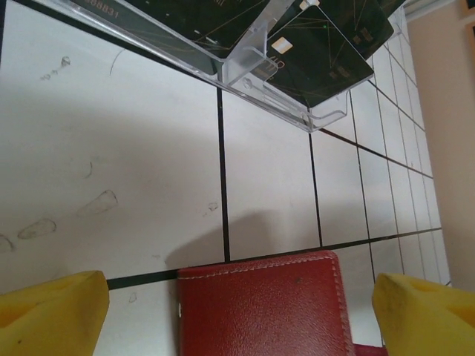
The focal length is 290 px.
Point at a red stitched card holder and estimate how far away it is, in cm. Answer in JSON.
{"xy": [279, 305], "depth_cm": 13.0}
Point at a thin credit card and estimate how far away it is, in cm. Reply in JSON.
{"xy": [319, 64], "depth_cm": 19.0}
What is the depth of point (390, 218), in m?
0.351
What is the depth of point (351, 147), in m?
0.299
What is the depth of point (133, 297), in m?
0.113
